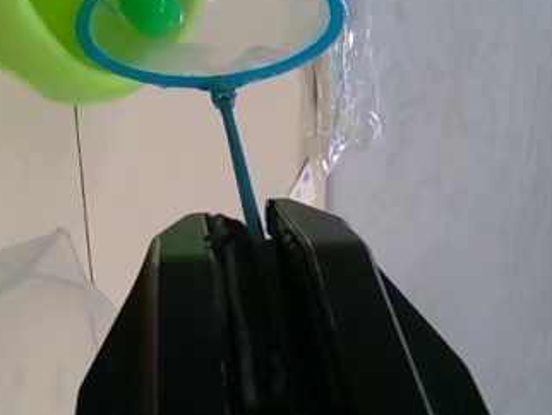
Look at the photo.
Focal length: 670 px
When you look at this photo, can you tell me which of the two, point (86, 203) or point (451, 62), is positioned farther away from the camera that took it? point (451, 62)
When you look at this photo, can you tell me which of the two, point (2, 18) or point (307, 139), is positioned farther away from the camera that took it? point (307, 139)
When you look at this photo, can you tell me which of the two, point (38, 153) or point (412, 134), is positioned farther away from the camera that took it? point (412, 134)
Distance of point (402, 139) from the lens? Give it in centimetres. 70.1
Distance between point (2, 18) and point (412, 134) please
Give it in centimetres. 57.2
